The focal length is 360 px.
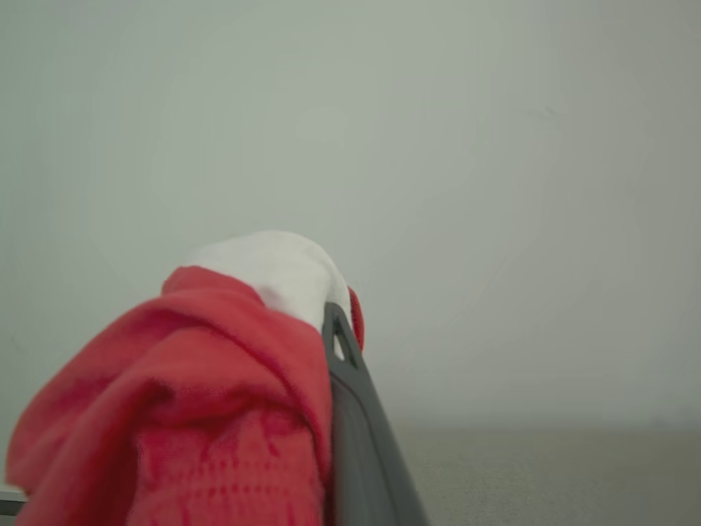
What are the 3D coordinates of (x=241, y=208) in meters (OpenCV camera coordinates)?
(-0.172, -0.085, 0.551)

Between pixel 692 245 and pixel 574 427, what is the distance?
0.406 meters

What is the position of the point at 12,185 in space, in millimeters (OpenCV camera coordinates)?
(-504, -119, 488)

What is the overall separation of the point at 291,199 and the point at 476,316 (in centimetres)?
38.0

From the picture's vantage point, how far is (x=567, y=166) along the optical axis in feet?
2.037

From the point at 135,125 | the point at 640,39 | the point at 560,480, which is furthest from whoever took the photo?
the point at 640,39

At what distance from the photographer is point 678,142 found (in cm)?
63.9

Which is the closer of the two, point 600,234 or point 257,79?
point 257,79

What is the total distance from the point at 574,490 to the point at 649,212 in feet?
1.653

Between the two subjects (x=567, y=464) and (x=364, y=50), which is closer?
(x=567, y=464)

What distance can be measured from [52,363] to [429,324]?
0.649 meters

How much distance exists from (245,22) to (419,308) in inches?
20.06

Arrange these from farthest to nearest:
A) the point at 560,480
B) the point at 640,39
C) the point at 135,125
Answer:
the point at 640,39
the point at 135,125
the point at 560,480

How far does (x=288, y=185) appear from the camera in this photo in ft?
1.828

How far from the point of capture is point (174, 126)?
0.516 meters

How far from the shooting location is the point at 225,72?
0.516 metres

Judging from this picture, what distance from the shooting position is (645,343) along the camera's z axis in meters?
0.709

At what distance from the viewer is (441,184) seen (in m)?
0.595

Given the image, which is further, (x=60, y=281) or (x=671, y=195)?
(x=671, y=195)

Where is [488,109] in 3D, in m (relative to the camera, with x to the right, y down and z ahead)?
(0.212, -0.236, 0.586)

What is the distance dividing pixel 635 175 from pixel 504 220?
0.797 feet

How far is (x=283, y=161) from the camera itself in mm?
551

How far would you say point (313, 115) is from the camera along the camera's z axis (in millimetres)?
546
